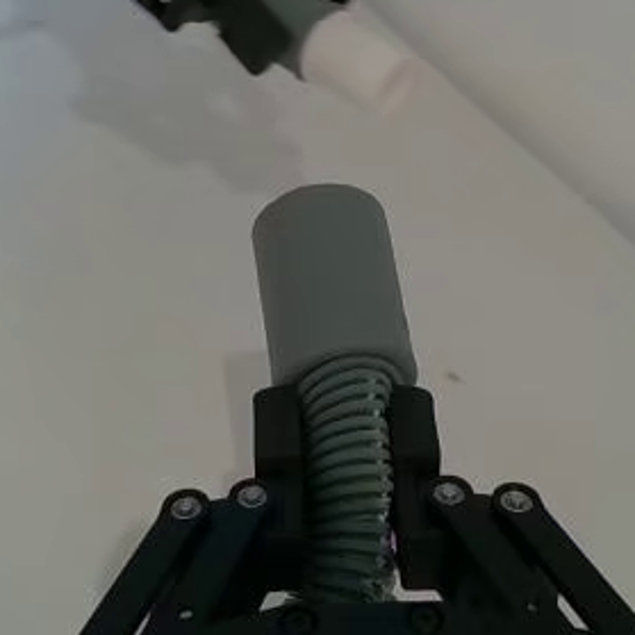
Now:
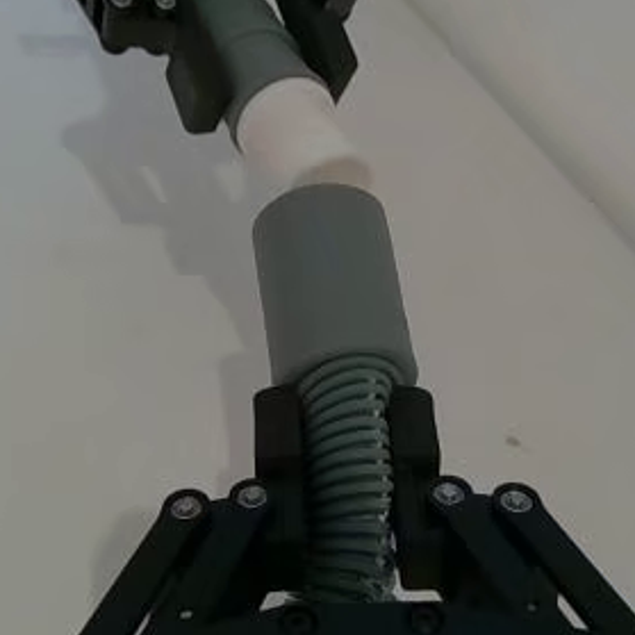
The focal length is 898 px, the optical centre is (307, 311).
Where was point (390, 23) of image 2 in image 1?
out of view
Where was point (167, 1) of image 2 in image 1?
moved
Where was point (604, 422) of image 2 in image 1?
[533, 351]
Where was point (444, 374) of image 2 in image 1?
hidden
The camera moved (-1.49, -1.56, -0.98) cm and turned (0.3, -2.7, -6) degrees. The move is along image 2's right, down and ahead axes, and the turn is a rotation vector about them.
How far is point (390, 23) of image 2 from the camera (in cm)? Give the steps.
Same point in image 1: out of view, so can't triangulate
Depth by eye: about 49.9 cm
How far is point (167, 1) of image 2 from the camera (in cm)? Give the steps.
Same point in image 1: it moved, so can't triangulate
Depth by eye: about 20.9 cm
